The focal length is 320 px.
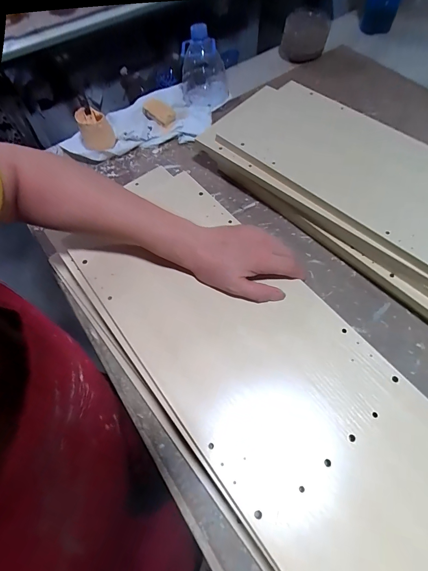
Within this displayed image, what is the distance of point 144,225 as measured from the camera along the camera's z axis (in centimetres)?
34.1

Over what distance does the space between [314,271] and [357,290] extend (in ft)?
0.22

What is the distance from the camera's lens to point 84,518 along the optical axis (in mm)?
215

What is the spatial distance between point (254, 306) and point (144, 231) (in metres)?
0.15

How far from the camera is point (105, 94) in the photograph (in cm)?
158.2

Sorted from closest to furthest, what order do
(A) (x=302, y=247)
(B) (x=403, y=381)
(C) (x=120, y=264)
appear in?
(B) (x=403, y=381), (C) (x=120, y=264), (A) (x=302, y=247)

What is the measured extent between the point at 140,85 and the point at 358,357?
1.70 meters

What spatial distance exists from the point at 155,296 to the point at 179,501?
8.96 inches

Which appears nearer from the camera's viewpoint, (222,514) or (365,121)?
(222,514)

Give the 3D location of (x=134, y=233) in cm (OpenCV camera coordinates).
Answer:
(-8.7, -5.7, 35.0)

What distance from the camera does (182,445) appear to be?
36.0 cm

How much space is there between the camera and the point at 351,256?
0.47 m

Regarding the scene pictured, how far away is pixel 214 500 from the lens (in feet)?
1.11

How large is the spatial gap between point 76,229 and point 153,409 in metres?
0.23

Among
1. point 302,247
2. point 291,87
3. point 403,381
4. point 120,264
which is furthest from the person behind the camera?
point 291,87

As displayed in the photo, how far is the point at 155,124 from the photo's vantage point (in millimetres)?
670

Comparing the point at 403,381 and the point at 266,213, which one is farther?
the point at 266,213

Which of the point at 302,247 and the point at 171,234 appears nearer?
the point at 171,234

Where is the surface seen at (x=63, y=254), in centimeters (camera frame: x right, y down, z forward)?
(-19.9, -4.1, 41.9)

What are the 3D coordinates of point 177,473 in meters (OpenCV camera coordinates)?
(-0.041, 0.212, 0.361)

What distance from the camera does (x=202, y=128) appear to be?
66.3 centimetres

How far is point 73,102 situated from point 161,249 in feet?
4.96

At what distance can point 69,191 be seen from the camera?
0.33 m
